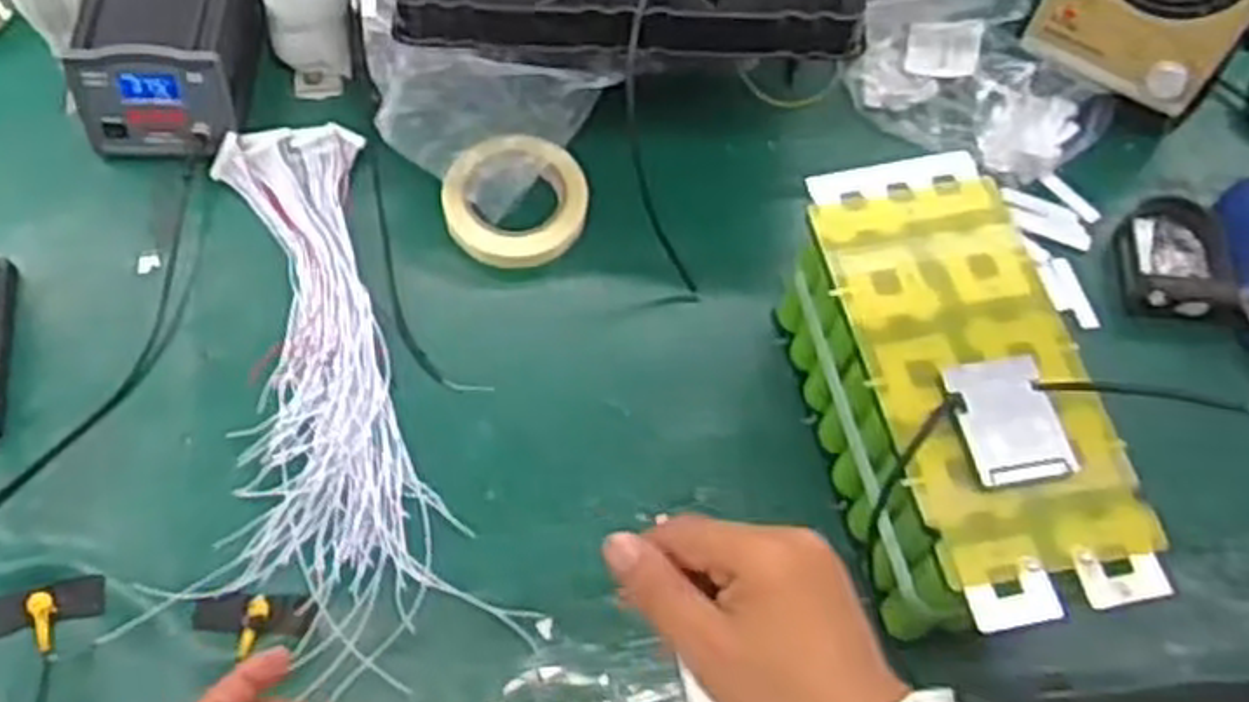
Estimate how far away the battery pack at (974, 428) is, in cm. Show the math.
Edges: (872, 166), (1045, 623)
Physical span ≈ 34.1 cm
Span in pixels = sqrt((1045 - 872)^2 + (623 - 166)^2) = 489 px
Focal length ≈ 1210 px
Depth = focal length * physical span / span in pixels = 1210 * 34.1 / 489 = 84.4 cm
